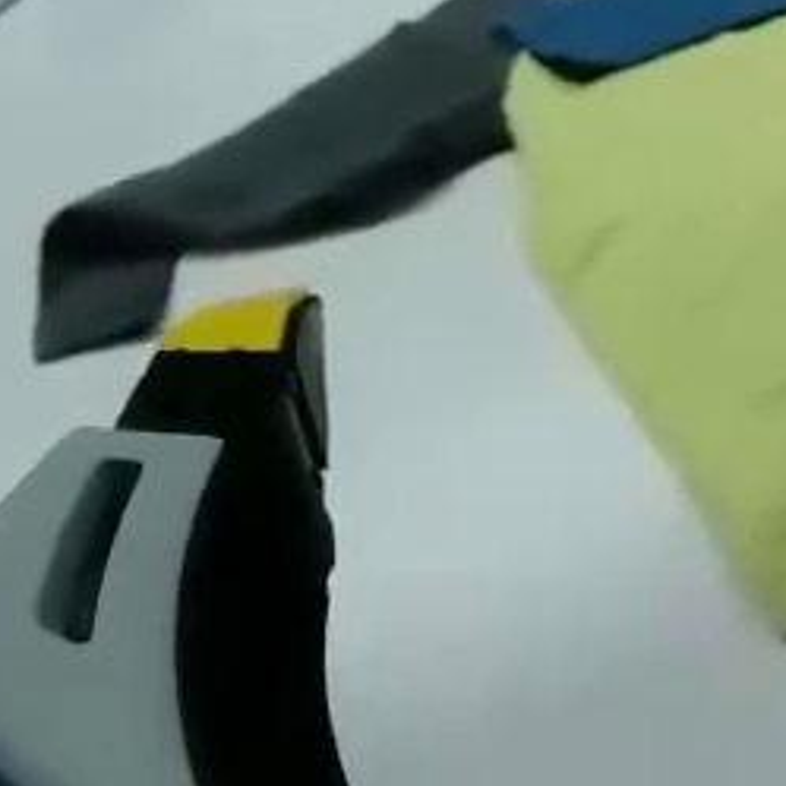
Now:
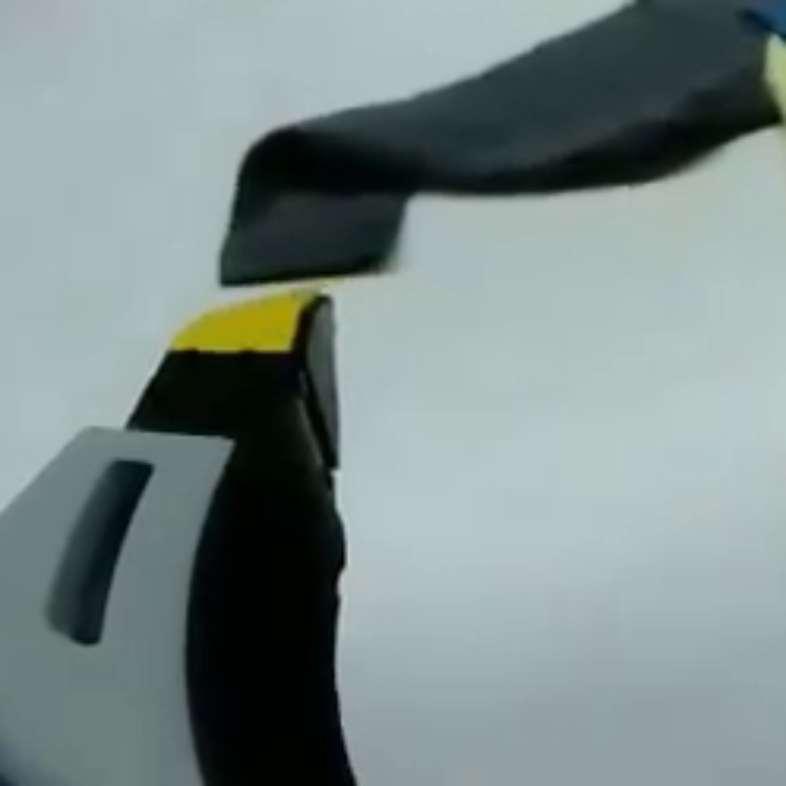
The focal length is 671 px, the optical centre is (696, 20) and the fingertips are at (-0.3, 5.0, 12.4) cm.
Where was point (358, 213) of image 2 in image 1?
[136, 280]
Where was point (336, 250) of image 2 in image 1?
[119, 319]
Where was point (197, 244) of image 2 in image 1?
[14, 327]
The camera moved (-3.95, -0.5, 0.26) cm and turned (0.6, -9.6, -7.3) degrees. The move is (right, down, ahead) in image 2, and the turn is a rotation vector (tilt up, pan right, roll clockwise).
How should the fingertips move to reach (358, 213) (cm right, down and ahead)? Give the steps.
In image 1: (136, 280)
Lens distortion: too large to triangulate
Estimated depth ≈ 26.3 cm
Right of the camera ≈ -15.1 cm
Down from the camera ≈ 8.6 cm
Offset = (right, down, depth) − fingertips = (-15.1, 8.6, 26.3) − (-0.3, 5.0, 12.4) = (-14.8, 3.6, 13.9) cm
Is that point where the fingertips would close? no
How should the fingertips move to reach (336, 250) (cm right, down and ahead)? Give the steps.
In image 1: (119, 319)
Lens distortion: too large to triangulate
Estimated depth ≈ 24.0 cm
Right of the camera ≈ -15.1 cm
Down from the camera ≈ 9.7 cm
Offset = (right, down, depth) − fingertips = (-15.1, 9.7, 24.0) − (-0.3, 5.0, 12.4) = (-14.8, 4.7, 11.6) cm
Is that point where the fingertips would close? no
